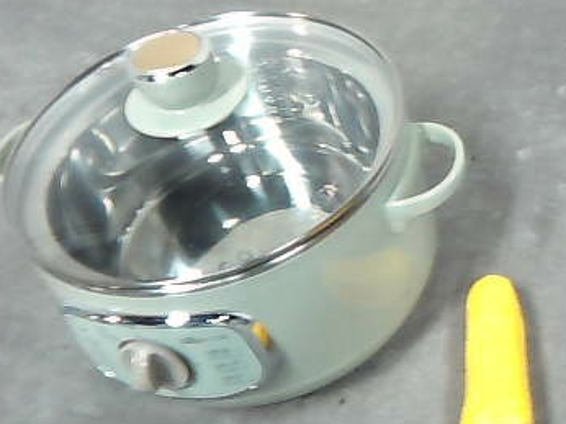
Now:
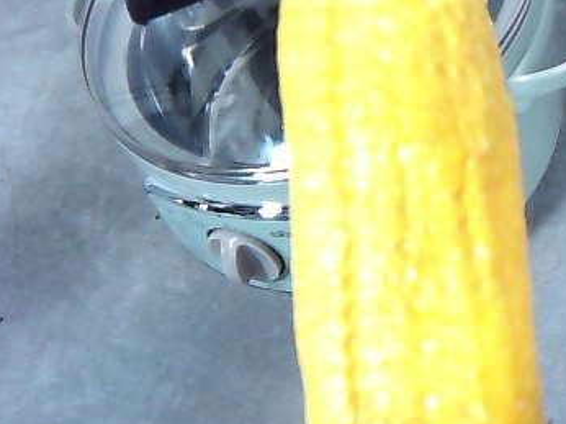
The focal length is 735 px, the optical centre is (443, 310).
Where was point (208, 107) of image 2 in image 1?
[121, 239]
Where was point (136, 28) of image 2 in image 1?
[57, 174]
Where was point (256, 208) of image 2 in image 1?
[164, 318]
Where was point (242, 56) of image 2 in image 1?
[154, 198]
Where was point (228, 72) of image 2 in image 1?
[140, 211]
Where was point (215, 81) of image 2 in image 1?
[127, 218]
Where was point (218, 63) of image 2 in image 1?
[131, 203]
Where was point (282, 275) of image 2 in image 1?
[189, 382]
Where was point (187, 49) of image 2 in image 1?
[105, 191]
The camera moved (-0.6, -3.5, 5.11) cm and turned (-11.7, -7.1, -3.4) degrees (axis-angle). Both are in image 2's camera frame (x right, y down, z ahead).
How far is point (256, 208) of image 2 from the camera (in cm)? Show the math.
Same point in image 1: (164, 318)
Lens distortion: small
Without the rotation = (164, 318) rotated by (11.7, 7.1, 3.4) degrees = (264, 155)
Disparity in y = 155 - 208 = -53 px
Pixels from centre = 155 - 310 = -155 px
Depth = (focal length * move down - pixels from centre * move ahead) / disparity = (735 * (-3.5) - (-155) * 5.11) / (-53) = (-2572.5 - (-792.05)) / (-53) = -1780.45 / (-53) = 33.6 cm
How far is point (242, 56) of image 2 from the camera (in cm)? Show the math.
Same point in image 1: (154, 198)
Lens distortion: small
Without the rotation = (154, 198) rotated by (11.7, 7.1, 3.4) degrees = (254, 30)
Disparity in y = 30 - 56 = -26 px
Pixels from centre = 30 - 310 = -280 px
Depth = (focal length * move down - pixels from centre * move ahead) / disparity = (735 * (-3.5) - (-280) * 5.11) / (-26) = (-2572.5 - (-1430.8)) / (-26) = -1141.7 / (-26) = 43.9 cm
